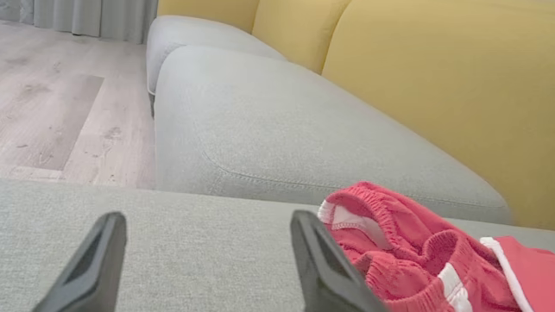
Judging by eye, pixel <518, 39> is 90.6 cm from the camera.
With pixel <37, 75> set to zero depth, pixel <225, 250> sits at -161.9 cm.
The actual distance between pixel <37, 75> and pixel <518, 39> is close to 193.0 cm.
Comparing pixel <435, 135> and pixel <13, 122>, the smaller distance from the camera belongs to pixel <435, 135>.
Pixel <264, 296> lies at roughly 27.6 cm from the camera.
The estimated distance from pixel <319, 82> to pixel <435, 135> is 38.9 cm.
